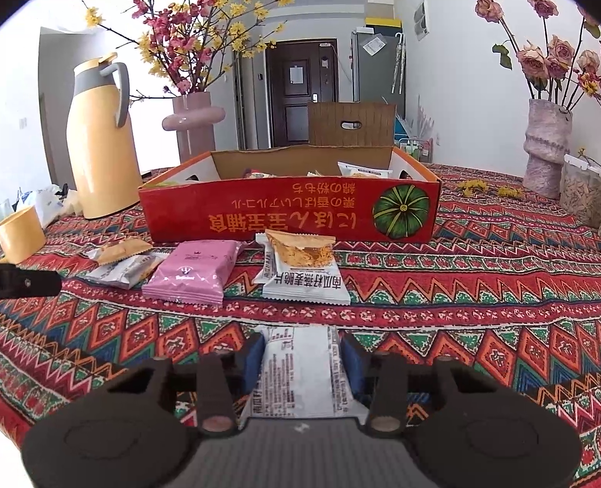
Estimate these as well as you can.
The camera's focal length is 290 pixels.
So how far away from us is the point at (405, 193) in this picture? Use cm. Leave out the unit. 26.1
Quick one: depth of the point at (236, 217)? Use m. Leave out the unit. 0.292
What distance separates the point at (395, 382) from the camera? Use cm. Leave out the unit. 7.0
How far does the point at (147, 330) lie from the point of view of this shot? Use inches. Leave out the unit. 7.3
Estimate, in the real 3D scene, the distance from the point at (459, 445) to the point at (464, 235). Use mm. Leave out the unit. 319
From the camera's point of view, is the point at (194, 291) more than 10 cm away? yes
